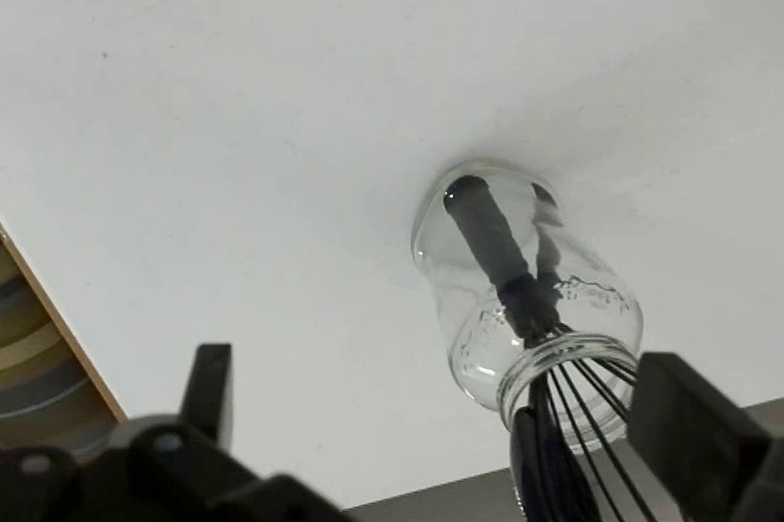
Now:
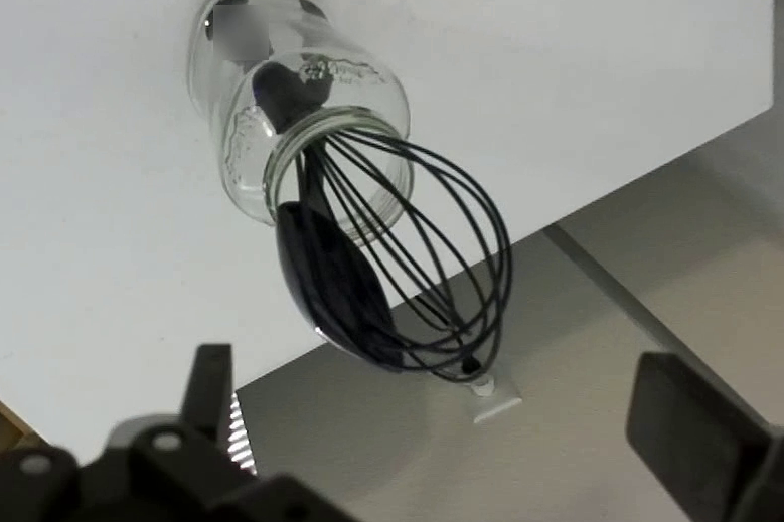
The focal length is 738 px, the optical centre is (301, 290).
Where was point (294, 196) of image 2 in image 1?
[527, 400]
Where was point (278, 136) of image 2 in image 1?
[525, 349]
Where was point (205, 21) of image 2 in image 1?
[445, 193]
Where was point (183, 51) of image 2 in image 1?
[413, 213]
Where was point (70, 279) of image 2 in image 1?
[254, 380]
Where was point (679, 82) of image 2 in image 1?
out of view
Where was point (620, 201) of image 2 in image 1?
hidden
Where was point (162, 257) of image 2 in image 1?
[340, 377]
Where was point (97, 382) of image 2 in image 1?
hidden
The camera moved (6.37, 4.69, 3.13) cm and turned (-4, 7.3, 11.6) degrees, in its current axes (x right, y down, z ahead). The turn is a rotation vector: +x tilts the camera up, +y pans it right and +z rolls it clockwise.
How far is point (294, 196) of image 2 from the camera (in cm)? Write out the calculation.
Same point in image 1: (527, 400)
Lens distortion: small
With the camera's turn undone = (527, 400) rotated by (4, -7.3, -11.6) degrees = (439, 309)
Shift in x = 439 − 294 = 145 px
Pixels from centre = 439 − 301 = 138 px
Depth = (focal length × move right − pixels from centre × move ahead) ÷ shift = (738 × 6.37 − 138 × 3.13) ÷ 145 = (4701.06 − 431.94) ÷ 145 = 4269.12 ÷ 145 = 29.4 cm
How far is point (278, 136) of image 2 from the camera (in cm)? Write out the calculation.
Same point in image 1: (525, 349)
Lens distortion: small
With the camera's turn undone = (525, 349) rotated by (4, -7.3, -11.6) degrees = (428, 261)
Shift in x = 428 − 278 = 150 px
Pixels from centre = 428 − 301 = 127 px
Depth = (focal length × move right − pixels from centre × move ahead) ÷ shift = (738 × 6.37 − 127 × 3.13) ÷ 150 = (4701.06 − 397.51) ÷ 150 = 4303.55 ÷ 150 = 28.7 cm
